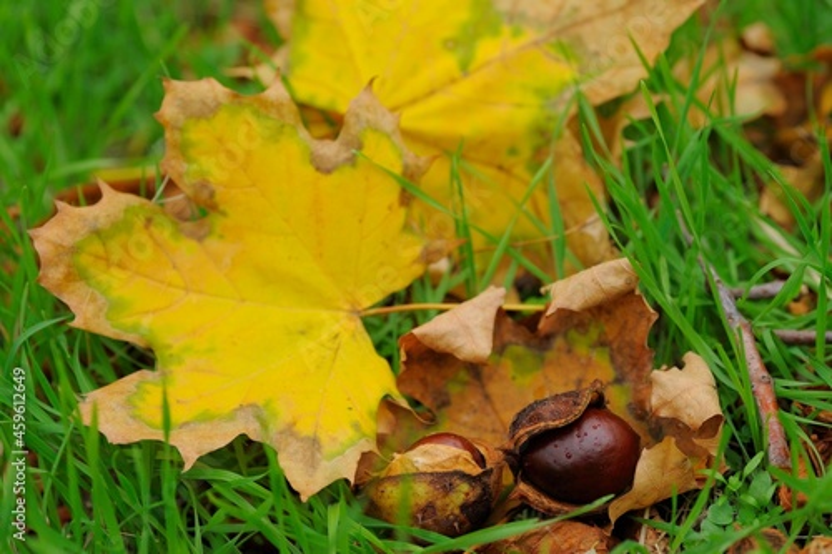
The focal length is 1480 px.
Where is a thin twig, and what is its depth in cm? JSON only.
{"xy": [752, 365], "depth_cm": 42.0}
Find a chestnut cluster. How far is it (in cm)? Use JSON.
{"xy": [534, 455], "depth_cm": 39.9}
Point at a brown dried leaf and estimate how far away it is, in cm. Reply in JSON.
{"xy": [538, 363], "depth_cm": 43.7}
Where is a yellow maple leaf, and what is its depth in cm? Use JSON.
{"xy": [248, 280], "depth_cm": 43.9}
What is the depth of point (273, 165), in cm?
43.8
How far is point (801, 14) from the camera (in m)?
0.57
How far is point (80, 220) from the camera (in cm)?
43.0
